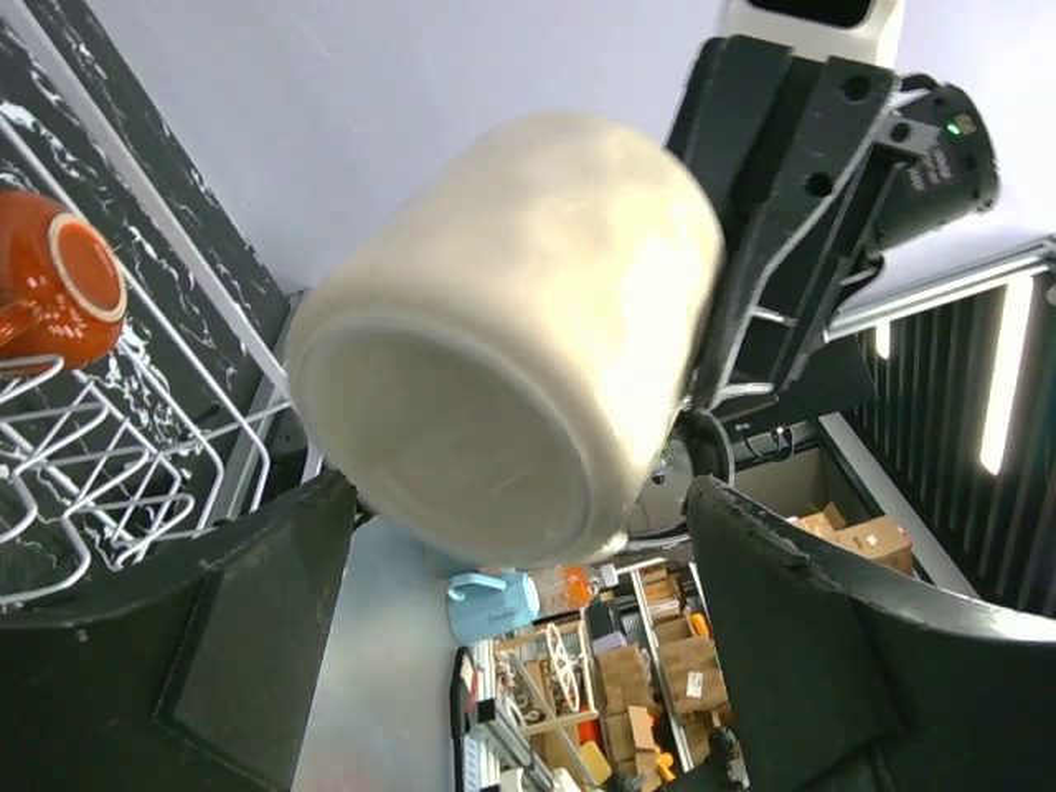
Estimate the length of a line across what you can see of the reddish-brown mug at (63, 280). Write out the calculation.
True size ≈ 6.8 cm
Opposite edges: (63, 207), (63, 358)
Size in pixels = 358 − 207 = 151 px
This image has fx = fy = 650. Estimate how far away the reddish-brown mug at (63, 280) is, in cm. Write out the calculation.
Distance from the camera = focal length × true size ÷ size in pixels = 650 × 6.8 ÷ 151 = 29.3 cm
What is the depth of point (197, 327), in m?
0.525
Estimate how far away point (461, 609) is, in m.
0.854
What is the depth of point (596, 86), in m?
0.677
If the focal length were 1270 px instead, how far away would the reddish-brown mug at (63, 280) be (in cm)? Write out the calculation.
Distance from the camera = focal length × true size ÷ size in pixels = 1270 × 6.8 ÷ 151 = 57.2 cm
